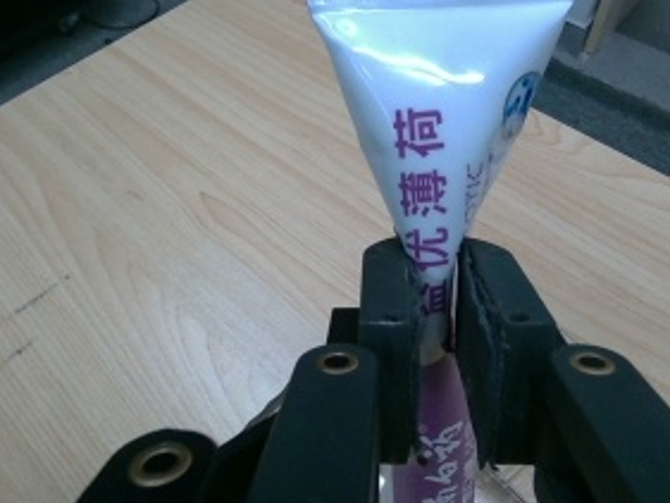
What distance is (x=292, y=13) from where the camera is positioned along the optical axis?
1.306 feet

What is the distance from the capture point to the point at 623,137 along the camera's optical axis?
1.078 m

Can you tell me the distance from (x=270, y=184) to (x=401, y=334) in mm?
241

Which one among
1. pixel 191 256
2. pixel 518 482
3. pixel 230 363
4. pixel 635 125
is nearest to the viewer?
pixel 518 482

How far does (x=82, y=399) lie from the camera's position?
0.247m

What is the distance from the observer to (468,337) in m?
0.085

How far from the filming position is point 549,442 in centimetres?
7.0

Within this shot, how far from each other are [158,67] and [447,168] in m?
0.343

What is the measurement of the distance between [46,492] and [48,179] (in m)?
0.177

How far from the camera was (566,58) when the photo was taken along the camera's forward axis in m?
1.226

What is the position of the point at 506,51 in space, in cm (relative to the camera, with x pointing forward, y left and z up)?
(7.1, -2.5, 2.9)

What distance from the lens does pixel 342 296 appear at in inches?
10.33

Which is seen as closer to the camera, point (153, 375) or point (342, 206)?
point (153, 375)

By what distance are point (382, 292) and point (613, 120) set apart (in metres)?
1.235

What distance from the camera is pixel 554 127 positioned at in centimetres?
31.5

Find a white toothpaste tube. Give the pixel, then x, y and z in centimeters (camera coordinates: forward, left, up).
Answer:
(444, 94), at (7.4, -1.6, 2.3)

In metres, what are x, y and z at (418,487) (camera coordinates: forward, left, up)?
(0.117, -0.019, -0.054)

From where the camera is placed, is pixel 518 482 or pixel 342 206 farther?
pixel 342 206
